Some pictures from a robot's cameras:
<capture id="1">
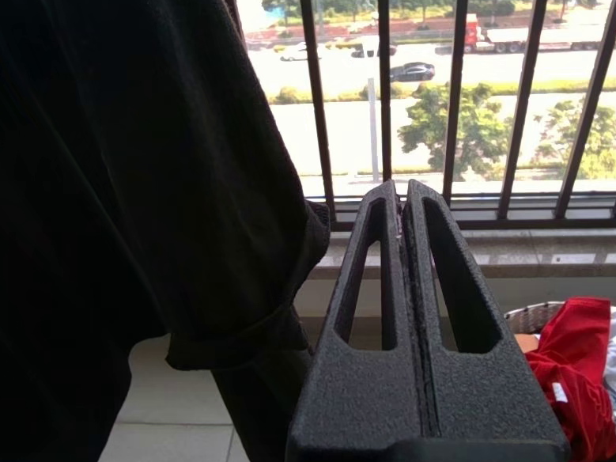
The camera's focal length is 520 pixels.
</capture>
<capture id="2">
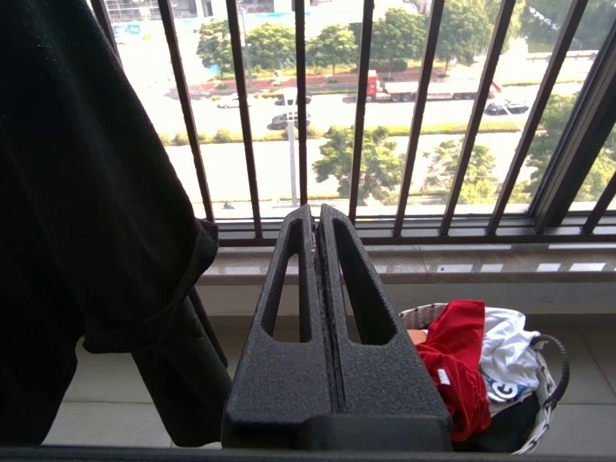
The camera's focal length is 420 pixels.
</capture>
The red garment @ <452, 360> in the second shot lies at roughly 79.0 centimetres from the camera.
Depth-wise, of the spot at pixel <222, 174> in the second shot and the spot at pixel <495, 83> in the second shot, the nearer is the spot at pixel <495, 83> in the second shot.
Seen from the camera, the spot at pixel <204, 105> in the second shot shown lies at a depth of 93.2 centimetres.
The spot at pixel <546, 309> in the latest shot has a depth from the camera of 124.5 centimetres.
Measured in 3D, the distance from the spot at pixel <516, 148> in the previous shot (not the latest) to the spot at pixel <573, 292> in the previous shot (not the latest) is 38.5 centimetres.
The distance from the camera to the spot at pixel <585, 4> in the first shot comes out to 80.1 centimetres.
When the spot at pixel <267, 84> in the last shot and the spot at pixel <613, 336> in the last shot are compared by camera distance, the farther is the spot at pixel <613, 336> in the last shot.
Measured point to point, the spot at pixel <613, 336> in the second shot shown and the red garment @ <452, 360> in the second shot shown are 80.0 centimetres apart.
